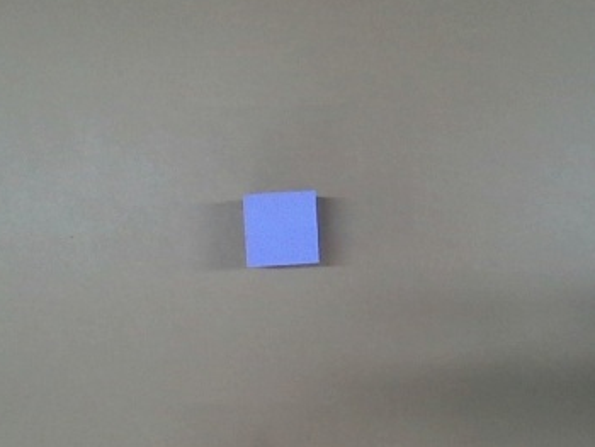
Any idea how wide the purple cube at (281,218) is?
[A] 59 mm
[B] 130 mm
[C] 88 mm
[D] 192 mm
A

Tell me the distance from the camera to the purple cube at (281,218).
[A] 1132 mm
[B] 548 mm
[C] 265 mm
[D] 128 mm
B

